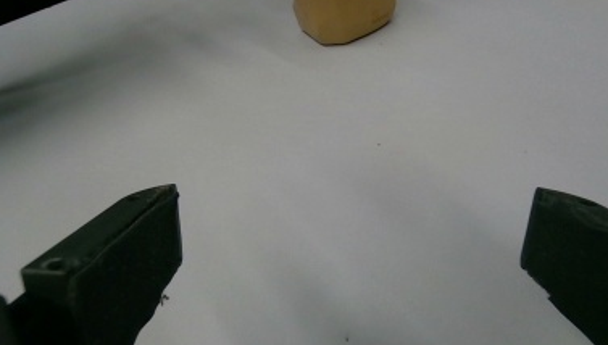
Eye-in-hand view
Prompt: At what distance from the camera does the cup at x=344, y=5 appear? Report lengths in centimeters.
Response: 26.2

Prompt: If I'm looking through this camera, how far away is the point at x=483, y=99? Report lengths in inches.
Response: 8.3

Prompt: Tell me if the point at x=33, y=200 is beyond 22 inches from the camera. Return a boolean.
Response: false

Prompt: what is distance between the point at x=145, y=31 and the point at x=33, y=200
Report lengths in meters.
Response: 0.229

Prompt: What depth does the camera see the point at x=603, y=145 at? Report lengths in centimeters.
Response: 17.0

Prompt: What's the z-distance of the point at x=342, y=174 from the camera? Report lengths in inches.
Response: 7.7

